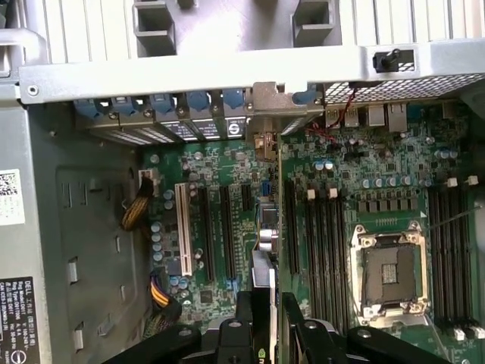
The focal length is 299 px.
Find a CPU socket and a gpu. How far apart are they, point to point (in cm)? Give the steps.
CPU socket: at (386, 272), depth ≈ 29.4 cm
Gpu: at (262, 276), depth ≈ 12.8 cm
Gap in the image plane ≈ 14.3 cm
Depth gap = 29.4 − 12.8 = 16.6 cm
Straight-line distance = √(gap in the image plane² + depth gap²) = √(14.3² + 16.6²) = 21.9 cm
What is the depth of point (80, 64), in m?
0.133
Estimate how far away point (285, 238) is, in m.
0.290
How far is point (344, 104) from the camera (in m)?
0.258
